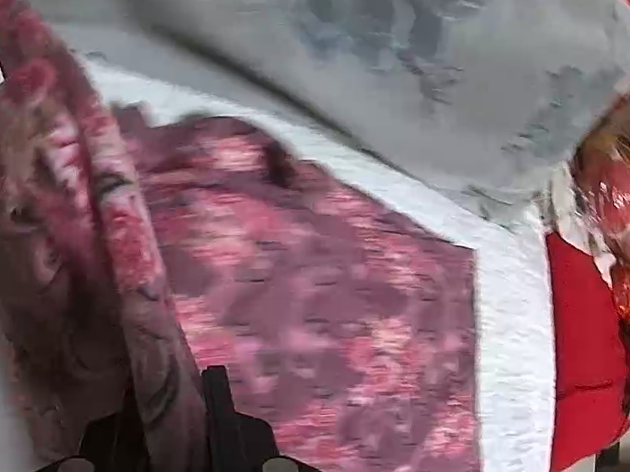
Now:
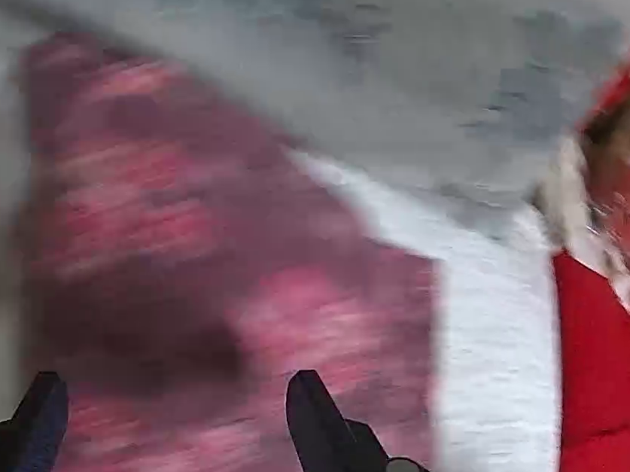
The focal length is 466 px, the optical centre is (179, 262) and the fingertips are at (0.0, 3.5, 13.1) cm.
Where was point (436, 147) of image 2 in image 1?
[478, 164]
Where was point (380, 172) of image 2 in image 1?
[430, 180]
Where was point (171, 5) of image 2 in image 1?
[318, 56]
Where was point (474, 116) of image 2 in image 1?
[508, 141]
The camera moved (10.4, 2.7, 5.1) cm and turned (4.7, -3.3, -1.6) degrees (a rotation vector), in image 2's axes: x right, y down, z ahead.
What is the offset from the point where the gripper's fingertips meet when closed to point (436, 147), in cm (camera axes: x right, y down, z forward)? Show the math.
Same point in image 1: (478, 164)
Lens distortion: too large to triangulate
Depth by eye ≈ 27.9 cm
Right of the camera ≈ 17.7 cm
Down from the camera ≈ -7.9 cm
Offset = (right, down, depth) - fingertips = (17.7, -7.9, 27.9) - (0.0, 3.5, 13.1) = (17.7, -11.4, 14.8) cm
Between the fingers? no
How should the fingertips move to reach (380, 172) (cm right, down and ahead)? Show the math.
Same point in image 1: (430, 180)
Lens distortion: too large to triangulate
Depth by eye ≈ 30.6 cm
Right of the camera ≈ 14.4 cm
Down from the camera ≈ -6.4 cm
Offset = (right, down, depth) - fingertips = (14.4, -6.4, 30.6) - (0.0, 3.5, 13.1) = (14.4, -9.9, 17.5) cm
Between the fingers? no
